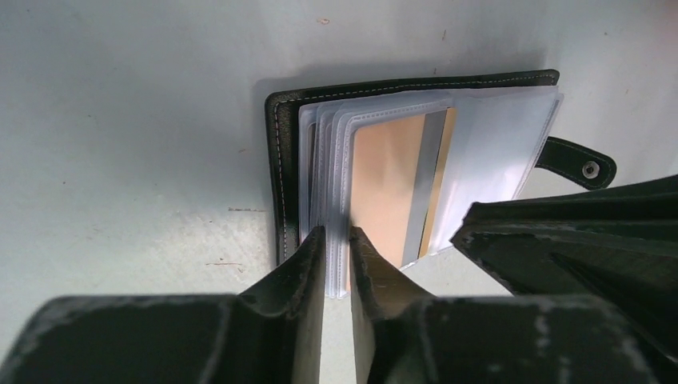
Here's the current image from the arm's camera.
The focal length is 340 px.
Q1. In this picture, how far from the camera is the surface at (133, 61)? Round it.
A1. Somewhere near 10 cm.

Q2. How much distance separates the camera from the surface at (571, 120)? Round it.
A2. Around 22 cm.

Q3. Does the camera see the surface at (592, 135) from a shorter distance than the surface at (225, 253)? True or false?
A3. False.

Q4. Depth of the surface at (264, 215) from the viewer? Round it.
A4. 15 cm from the camera.

Q5. From where this photo was taken, how far away is the surface at (279, 254)? Round it.
A5. 16 cm or so.

Q6. Find the depth of the surface at (277, 214). Round it.
A6. It's 15 cm away.

